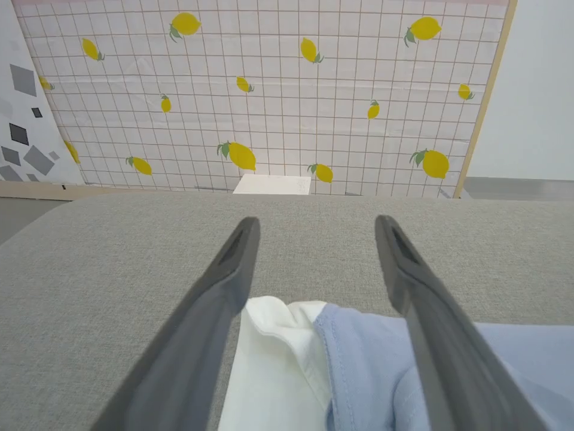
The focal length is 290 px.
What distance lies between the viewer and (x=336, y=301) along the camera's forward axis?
24.1 cm

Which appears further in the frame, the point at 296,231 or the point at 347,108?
the point at 347,108

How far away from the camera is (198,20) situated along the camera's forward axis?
2.331ft

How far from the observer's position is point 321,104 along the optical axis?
79.2 centimetres

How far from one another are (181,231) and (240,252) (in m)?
0.269

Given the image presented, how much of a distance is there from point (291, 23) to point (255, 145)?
34.1 centimetres

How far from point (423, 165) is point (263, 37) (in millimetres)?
572

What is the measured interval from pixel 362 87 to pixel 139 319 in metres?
0.738

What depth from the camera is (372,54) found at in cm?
70.7

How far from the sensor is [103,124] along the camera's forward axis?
90.9 centimetres

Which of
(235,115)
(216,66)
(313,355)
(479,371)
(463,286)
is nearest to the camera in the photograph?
(479,371)

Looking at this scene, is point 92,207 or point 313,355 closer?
point 313,355

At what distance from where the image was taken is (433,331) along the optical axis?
0.063 meters

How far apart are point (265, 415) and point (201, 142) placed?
84.2 centimetres

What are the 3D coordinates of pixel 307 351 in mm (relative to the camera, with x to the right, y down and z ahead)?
(13, 85, 185)

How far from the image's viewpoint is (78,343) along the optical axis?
0.225 metres

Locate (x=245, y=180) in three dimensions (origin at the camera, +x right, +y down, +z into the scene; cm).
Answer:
(-13.0, -11.3, 92.7)

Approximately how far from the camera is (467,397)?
50 millimetres

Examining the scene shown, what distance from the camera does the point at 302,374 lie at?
19.5 centimetres

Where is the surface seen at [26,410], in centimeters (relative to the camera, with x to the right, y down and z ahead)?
(-16.4, 12.3, 18.6)

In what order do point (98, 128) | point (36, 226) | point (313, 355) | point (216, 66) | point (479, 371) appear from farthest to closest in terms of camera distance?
point (98, 128)
point (216, 66)
point (36, 226)
point (313, 355)
point (479, 371)

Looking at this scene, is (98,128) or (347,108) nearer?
(347,108)

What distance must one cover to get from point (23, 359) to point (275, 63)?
0.750 m
